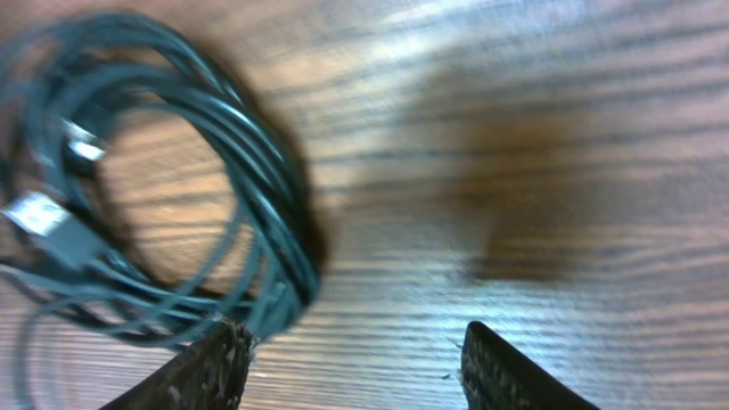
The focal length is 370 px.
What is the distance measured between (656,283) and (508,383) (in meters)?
0.060

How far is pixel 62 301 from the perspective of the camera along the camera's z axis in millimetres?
170

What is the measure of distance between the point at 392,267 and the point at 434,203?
0.026 meters

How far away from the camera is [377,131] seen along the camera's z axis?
0.359ft

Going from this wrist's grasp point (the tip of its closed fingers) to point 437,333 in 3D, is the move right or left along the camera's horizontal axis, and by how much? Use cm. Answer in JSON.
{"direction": "right", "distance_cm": 2.5}

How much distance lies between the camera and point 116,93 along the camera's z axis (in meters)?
0.128

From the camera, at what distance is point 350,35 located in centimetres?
10.5

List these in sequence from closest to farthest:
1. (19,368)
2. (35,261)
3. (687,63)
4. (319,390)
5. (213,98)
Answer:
(687,63) < (213,98) < (319,390) < (35,261) < (19,368)

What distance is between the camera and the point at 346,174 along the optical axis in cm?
11.6

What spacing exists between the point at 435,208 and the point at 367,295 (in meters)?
0.039

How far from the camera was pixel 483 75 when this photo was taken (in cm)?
9.7

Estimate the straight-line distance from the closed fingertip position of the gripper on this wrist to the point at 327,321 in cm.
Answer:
4.1

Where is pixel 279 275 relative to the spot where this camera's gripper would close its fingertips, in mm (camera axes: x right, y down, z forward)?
(-27, -11, 27)

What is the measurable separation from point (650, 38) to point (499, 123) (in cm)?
3.7

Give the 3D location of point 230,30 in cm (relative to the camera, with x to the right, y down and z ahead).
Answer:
(-4.1, -5.4, 11.5)

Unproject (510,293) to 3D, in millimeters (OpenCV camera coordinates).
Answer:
(45, 27, 110)

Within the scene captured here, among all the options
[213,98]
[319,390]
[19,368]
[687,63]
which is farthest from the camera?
[19,368]

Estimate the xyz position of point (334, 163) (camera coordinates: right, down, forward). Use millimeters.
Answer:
(-8, -12, 116)

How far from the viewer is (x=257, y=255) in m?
0.131

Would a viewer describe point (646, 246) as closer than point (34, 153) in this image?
Yes

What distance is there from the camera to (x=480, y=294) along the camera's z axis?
0.113m

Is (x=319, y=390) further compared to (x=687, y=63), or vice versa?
(x=319, y=390)

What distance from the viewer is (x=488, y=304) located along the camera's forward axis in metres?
0.113

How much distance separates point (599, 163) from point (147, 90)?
0.457ft

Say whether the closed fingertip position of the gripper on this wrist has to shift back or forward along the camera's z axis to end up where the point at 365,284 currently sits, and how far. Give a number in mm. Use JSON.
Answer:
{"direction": "forward", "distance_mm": 30}

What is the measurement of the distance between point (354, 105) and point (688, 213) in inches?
3.59

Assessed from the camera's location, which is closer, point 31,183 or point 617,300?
point 617,300
